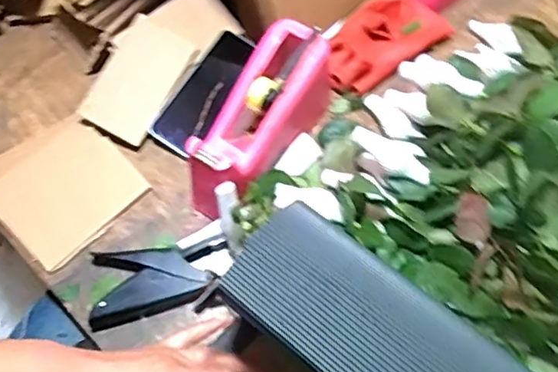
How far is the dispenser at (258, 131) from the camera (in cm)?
61.0
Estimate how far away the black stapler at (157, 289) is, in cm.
59.0
